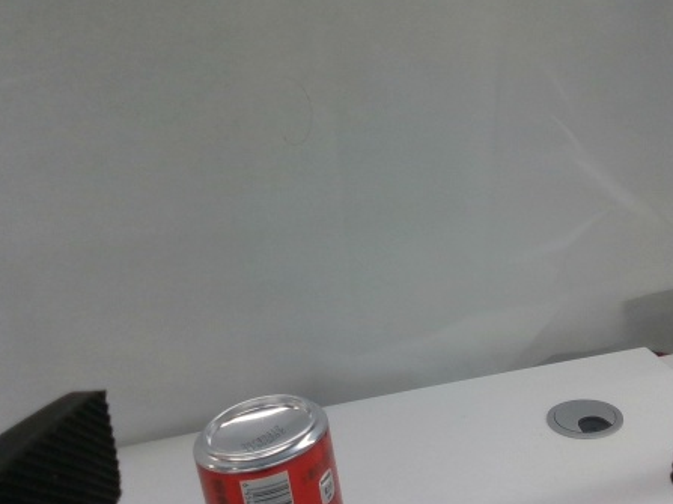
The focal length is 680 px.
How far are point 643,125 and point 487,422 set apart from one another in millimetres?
320

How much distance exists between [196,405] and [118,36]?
1.045ft

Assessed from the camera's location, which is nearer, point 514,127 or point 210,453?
point 210,453

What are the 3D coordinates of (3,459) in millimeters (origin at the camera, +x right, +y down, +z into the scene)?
(-44, 28, 93)

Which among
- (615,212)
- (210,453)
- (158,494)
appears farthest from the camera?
(615,212)

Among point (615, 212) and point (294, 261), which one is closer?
point (294, 261)

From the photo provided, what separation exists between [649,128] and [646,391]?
250 millimetres

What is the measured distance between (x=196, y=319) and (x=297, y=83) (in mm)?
221

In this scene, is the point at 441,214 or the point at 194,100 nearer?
the point at 194,100

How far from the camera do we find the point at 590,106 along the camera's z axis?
0.619 meters

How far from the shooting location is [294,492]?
26.9 centimetres

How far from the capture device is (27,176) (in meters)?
0.550

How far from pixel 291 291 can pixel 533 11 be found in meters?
0.323

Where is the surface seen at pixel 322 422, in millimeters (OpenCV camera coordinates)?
(-6, 71, 286)

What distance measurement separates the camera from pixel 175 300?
59.3 centimetres

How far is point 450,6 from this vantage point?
572mm

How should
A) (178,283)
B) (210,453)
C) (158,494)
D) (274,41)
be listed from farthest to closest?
1. (178,283)
2. (274,41)
3. (158,494)
4. (210,453)

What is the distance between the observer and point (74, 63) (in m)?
0.537

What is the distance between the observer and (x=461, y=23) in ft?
1.893

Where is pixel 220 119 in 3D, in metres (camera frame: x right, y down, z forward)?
(-0.095, -0.109, 0.563)

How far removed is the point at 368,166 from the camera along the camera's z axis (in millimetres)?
593

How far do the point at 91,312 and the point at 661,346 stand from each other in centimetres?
55.6

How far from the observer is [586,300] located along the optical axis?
0.666 metres
